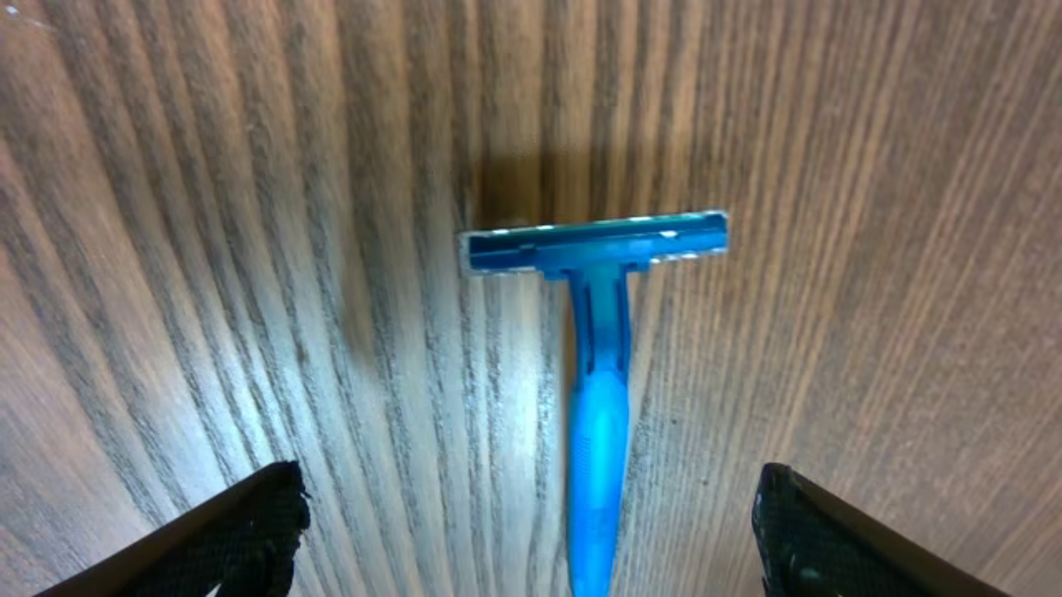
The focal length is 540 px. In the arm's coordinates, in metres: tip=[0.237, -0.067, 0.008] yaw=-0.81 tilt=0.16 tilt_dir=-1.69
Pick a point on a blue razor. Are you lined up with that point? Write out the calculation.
Blue razor: at (588, 254)
Where the gripper would land: (517, 399)
Gap right in the image ~ 0.011 m
Gap up in the image ~ 0.041 m
Image right, in the arm's axes = (cos(yaw), sin(yaw)) = (cos(-0.81), sin(-0.81)) = (0.689, -0.724)
Image up, in the arm's axes = (-sin(yaw), cos(yaw)) = (0.724, 0.689)
Move = gap right * image right + gap up * image up = 0.011 * (0.689, -0.724) + 0.041 * (0.724, 0.689) = (0.037, 0.020) m
Target = tip + move = (0.237, -0.067) + (0.037, 0.020) = (0.274, -0.047) m
Length of the move = sqrt(0.037**2 + 0.020**2) = 0.042 m
Lined up (within 0.02 m)? 0.042 >= 0.02, so no
